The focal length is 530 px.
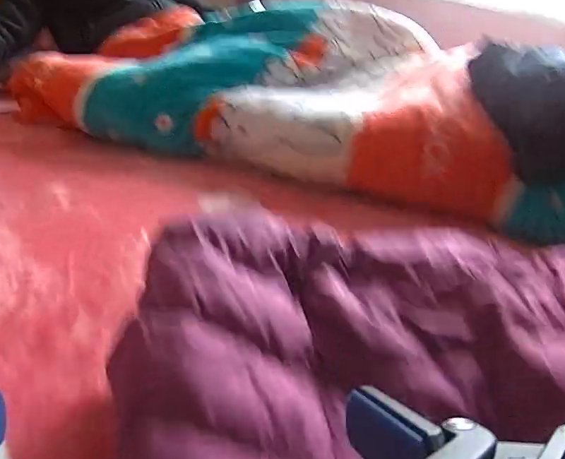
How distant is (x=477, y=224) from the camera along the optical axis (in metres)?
0.588

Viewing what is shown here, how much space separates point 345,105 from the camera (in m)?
0.643

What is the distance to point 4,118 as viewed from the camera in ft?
2.738

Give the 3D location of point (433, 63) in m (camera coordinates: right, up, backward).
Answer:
(0.234, 0.248, -0.753)

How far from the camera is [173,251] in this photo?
25.2 centimetres

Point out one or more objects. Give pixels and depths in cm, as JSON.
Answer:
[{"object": "purple jacket", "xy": [427, 337], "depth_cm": 24.9}]

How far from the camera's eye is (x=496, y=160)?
57.9 cm

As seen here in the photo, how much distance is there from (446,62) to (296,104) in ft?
0.834

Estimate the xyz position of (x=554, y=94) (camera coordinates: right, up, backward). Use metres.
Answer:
(0.315, 0.154, -0.534)

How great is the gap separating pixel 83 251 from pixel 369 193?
0.339m

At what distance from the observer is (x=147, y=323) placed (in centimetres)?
21.7

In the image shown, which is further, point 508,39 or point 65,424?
point 508,39

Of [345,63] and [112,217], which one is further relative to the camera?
[345,63]

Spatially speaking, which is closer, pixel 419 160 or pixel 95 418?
pixel 95 418

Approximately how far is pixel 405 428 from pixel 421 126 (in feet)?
1.755

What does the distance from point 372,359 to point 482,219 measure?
0.416m

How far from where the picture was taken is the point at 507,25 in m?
1.739

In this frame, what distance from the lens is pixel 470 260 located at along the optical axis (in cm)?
29.0
